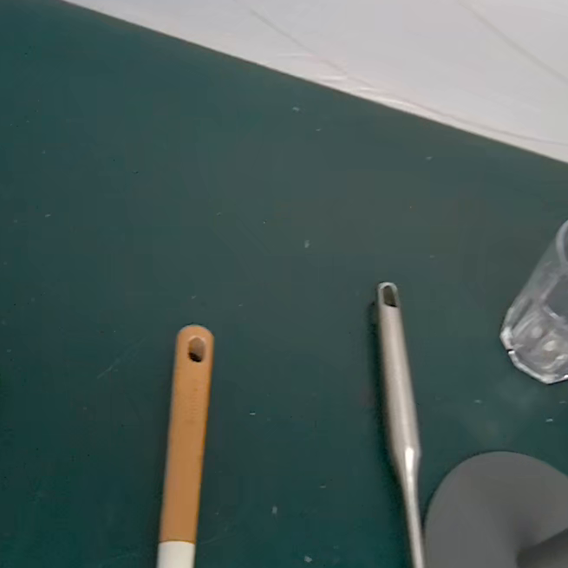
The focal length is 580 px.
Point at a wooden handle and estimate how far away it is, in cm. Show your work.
Pixel: (193, 348)
Edges: (177, 541), (196, 326)
Span in the image = √((196 - 177)² + (541 - 326)²) = 216 px
True span ≈ 11.9 cm
Distance from the camera = focal length · true span / span in the image = 580 · 11.9 / 216 = 32.0 cm
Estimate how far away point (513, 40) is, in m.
0.502
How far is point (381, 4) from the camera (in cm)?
47.5
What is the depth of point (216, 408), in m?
0.347
